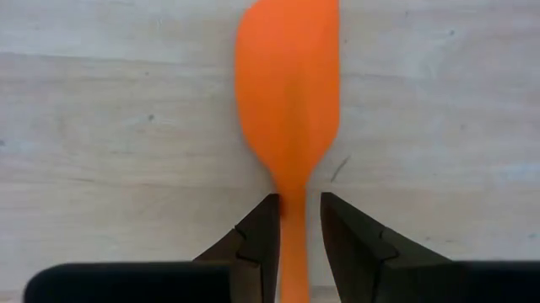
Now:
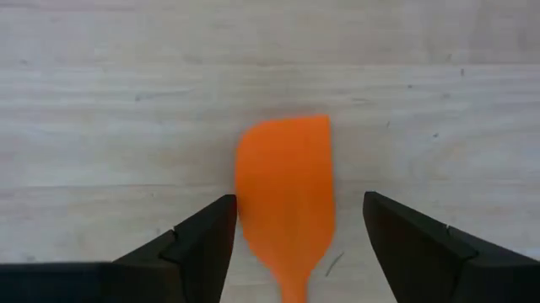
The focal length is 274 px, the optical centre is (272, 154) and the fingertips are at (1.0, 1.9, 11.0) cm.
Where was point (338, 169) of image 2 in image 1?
[345, 62]
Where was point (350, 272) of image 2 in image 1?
[357, 178]
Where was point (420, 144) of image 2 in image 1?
[435, 39]
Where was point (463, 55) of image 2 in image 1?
out of view
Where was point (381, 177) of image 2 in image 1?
[391, 73]
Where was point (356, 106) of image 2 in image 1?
out of view
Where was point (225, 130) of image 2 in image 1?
[229, 5]
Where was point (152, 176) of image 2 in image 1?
[148, 52]
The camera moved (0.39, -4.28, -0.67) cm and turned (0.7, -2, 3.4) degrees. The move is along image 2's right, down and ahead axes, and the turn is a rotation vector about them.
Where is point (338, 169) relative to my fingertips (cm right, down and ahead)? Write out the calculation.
In image 1: (345, 62)
Lens distortion: small
Corrected for the turn = (345, 62) rotated by (-0.7, 2, -3.4) degrees = (349, 60)
Shift in y = 60 - 169 = -109 px
Pixels from centre = 60 - 154 = -94 px
Depth = (focal length · move down - pixels from centre · move ahead) / shift = (274 · (-4.28) - (-94) · (-0.67)) / (-109) = (-1172.72 - 62.98) / (-109) = -1235.7 / (-109) = 11.3 cm
Right of the camera = (x - centre x) · depth / focal length = (338 - 272) · 11.3 / 274 = 2.7 cm
Down from the camera = (y - centre y) · depth / focal length = (169 - 154) · 11.3 / 274 = 0.6 cm
Offset = (right, down, depth) - fingertips = (2.7, 0.6, 11.3) - (1.0, 1.9, 11.0) = (1.7, -1.3, 0.3) cm
Would the fingertips close on that exact spot? maybe
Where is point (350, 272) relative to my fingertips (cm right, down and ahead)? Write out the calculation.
In image 1: (357, 178)
Lens distortion: small
Corrected for the turn = (357, 178) rotated by (-0.7, 2, -3.4) degrees = (369, 176)
Shift in y = 176 - 272 = -96 px
Pixels from centre = 176 - 154 = 22 px
Depth = (focal length · move down - pixels from centre · move ahead) / shift = (274 · (-4.28) - 22 · (-0.67)) / (-96) = (-1172.72 - (-14.74)) / (-96) = -1157.98 / (-96) = 12.1 cm
Right of the camera = (x - centre x) · depth / focal length = (350 - 272) · 12.1 / 274 = 3.4 cm
Down from the camera = (y - centre y) · depth / focal length = (272 - 154) · 12.1 / 274 = 5.2 cm
Offset = (right, down, depth) - fingertips = (3.4, 5.2, 12.1) - (1.0, 1.9, 11.0) = (2.4, 3.3, 1.1) cm
Would the fingertips close on that exact spot? no
